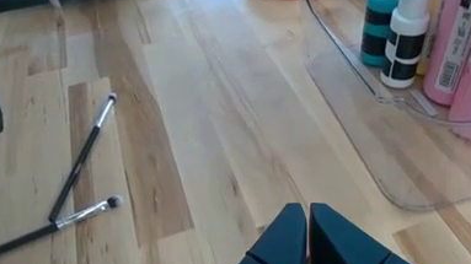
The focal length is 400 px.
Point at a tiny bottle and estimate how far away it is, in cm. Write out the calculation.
Position in the image: (408, 25)
Opposite edges: (391, 31), (425, 39)
Apparent size = sqrt((425 - 391)**2 + (39 - 31)**2) = 35 px
Actual size ~ 3.3 cm
Distance = focal length * actual size / apparent size = 400 * 3.3 / 35 = 37.7 cm
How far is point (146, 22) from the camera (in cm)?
52.5
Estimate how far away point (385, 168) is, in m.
0.342
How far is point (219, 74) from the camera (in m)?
0.442
